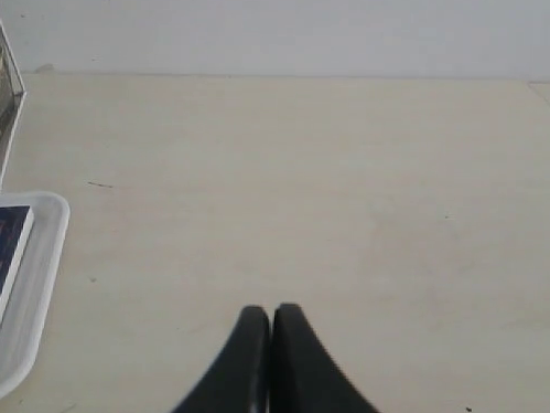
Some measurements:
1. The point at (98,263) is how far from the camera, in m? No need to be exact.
Roughly 0.39 meters from the viewpoint.
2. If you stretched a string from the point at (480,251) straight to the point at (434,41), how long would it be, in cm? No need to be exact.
Close to 33 centimeters.
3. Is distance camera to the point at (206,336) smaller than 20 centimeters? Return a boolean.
False
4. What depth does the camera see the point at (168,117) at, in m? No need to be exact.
The point at (168,117) sits about 0.57 meters away.
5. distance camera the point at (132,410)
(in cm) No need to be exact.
29 centimeters.
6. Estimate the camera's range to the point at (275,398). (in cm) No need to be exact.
Roughly 10 centimeters from the viewpoint.
